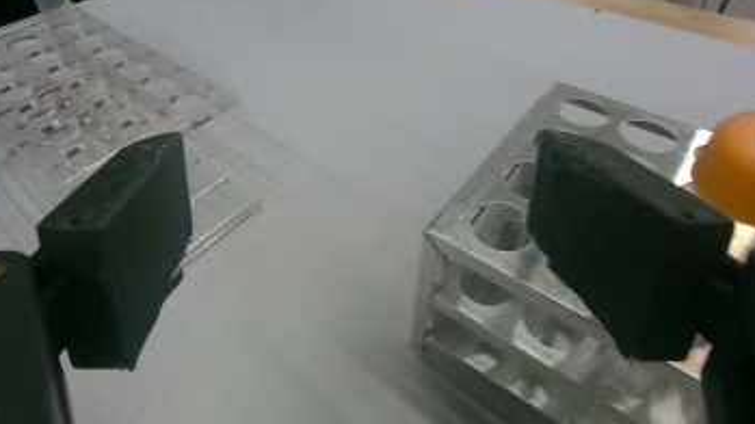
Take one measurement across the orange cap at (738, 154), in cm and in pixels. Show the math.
Actual span ≈ 1.9 cm
Edge pixels: (738, 115), (738, 219)
Span in pixels = 219 - 115 = 104 px
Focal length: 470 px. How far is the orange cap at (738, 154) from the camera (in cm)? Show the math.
Distance = focal length · actual span / span in pixels = 470 · 1.9 / 104 = 8.6 cm
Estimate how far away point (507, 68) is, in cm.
33.5
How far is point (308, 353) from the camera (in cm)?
19.0
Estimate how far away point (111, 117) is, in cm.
19.9
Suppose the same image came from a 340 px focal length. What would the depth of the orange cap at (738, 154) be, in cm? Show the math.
Distance = focal length · actual span / span in pixels = 340 · 1.9 / 104 = 6.2 cm
